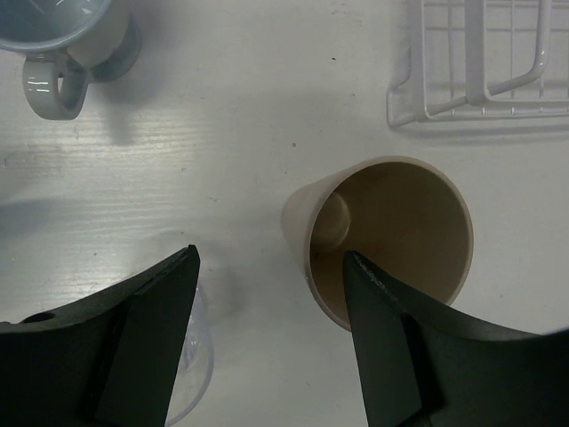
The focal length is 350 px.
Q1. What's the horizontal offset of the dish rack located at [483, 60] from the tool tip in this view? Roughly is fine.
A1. Right by 12 centimetres.

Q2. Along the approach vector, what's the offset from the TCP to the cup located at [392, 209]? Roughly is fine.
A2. 6 centimetres.

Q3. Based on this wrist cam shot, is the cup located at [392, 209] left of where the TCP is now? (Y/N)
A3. N.

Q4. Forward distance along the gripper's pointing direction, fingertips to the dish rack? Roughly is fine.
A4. 11 centimetres.

